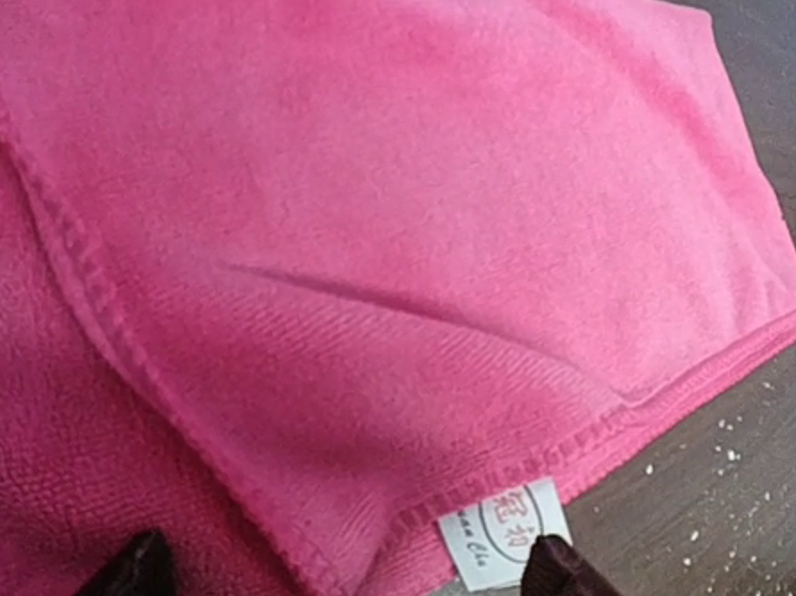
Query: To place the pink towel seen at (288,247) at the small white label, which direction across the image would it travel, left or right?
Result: right
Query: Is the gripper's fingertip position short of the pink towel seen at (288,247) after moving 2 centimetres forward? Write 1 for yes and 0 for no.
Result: 1
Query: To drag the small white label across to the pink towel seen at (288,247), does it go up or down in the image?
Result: up
